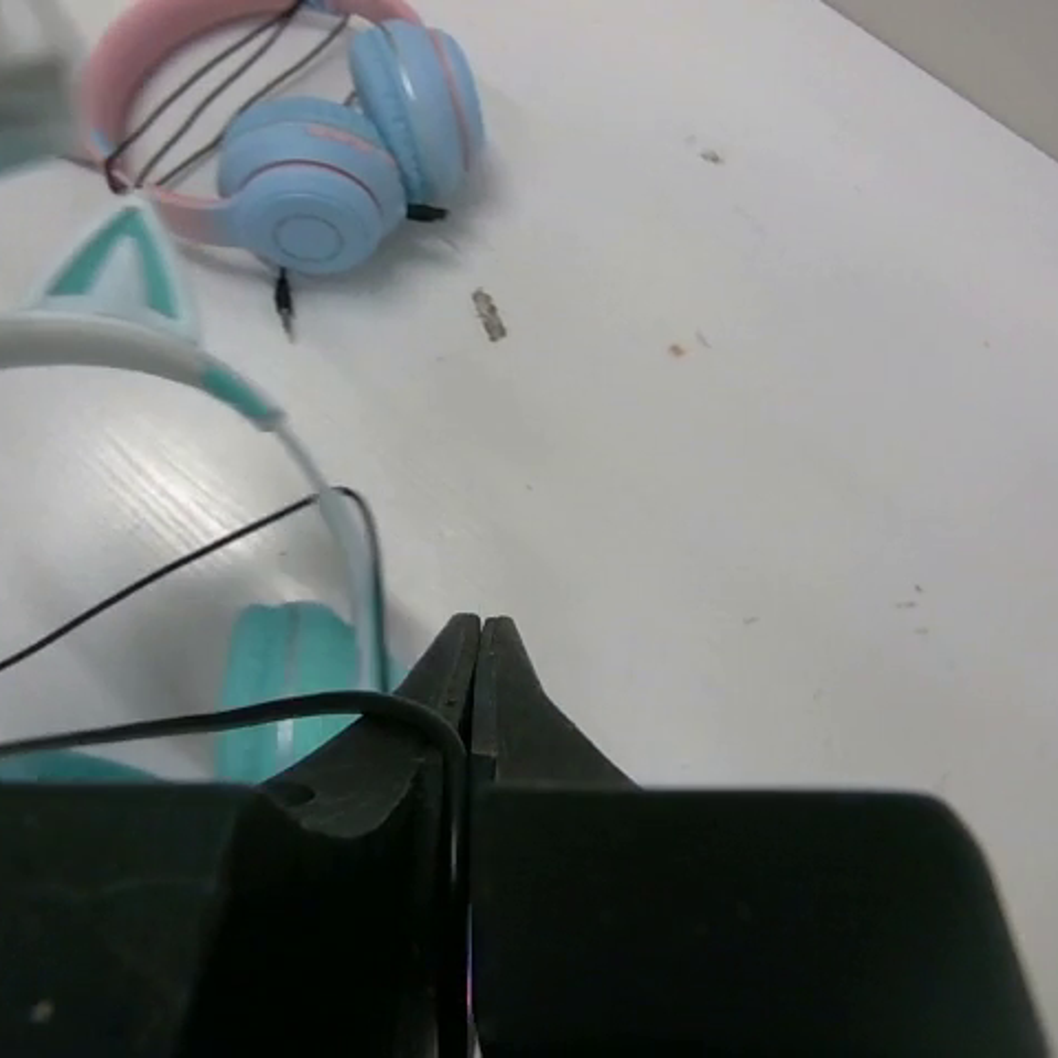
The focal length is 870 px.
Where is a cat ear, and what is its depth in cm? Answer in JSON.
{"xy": [122, 274], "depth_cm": 25.5}
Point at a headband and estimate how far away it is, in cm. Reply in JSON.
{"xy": [115, 56], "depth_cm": 45.4}
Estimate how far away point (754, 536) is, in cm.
43.4
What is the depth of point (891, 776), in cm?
40.6
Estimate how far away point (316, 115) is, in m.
0.39
